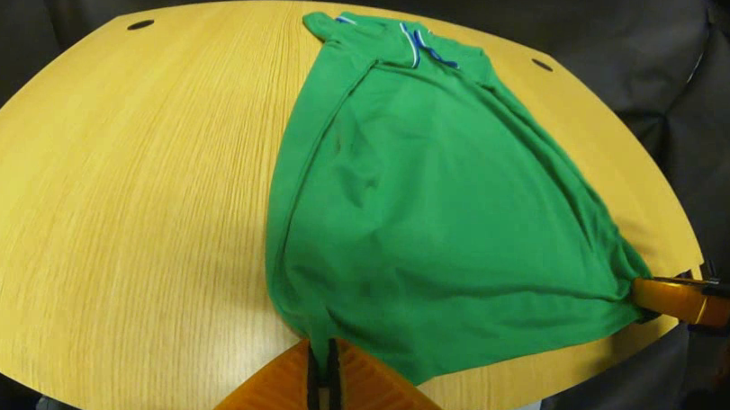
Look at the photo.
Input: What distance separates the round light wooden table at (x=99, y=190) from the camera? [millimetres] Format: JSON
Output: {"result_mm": 157}
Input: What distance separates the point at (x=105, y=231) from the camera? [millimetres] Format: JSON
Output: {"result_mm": 142}
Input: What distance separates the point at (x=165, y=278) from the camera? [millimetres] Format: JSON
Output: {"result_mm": 141}
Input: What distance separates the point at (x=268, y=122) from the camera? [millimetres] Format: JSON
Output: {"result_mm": 229}
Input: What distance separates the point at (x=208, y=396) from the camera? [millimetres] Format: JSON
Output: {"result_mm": 107}
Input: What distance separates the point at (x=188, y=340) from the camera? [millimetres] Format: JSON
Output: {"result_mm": 123}
